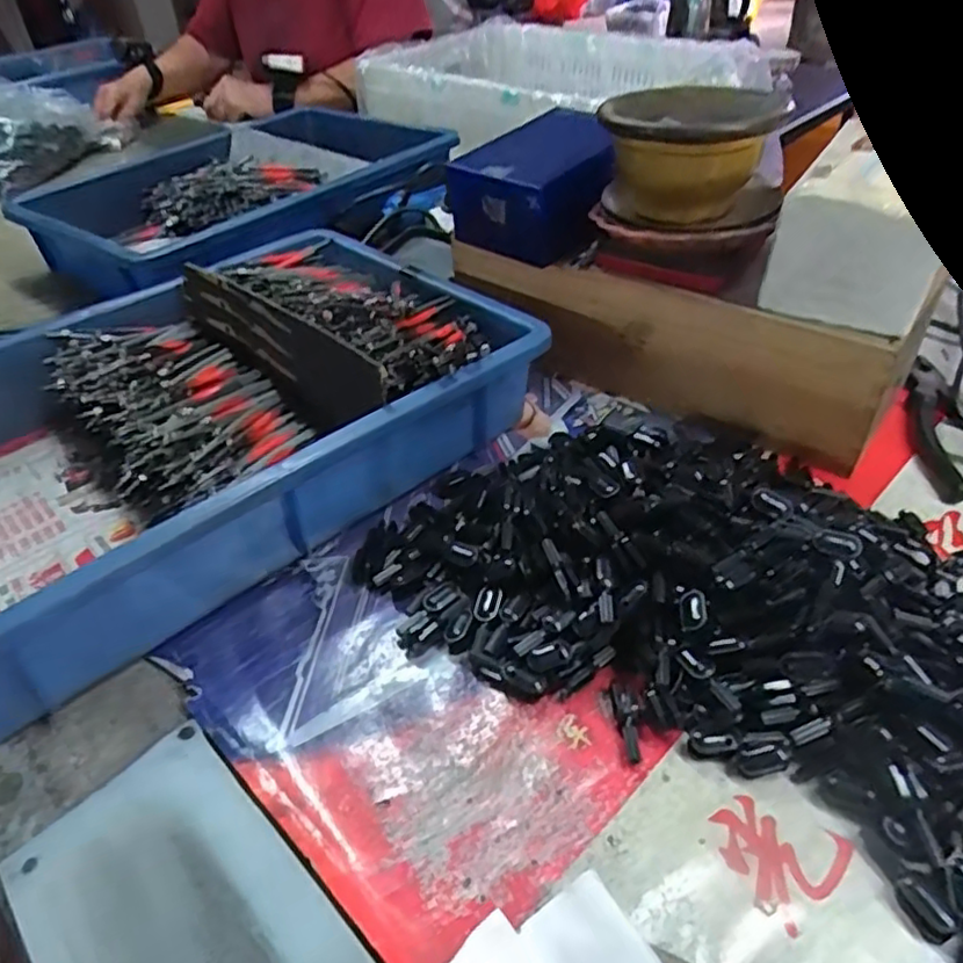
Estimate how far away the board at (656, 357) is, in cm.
51.8
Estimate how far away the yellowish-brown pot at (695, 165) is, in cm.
46.8
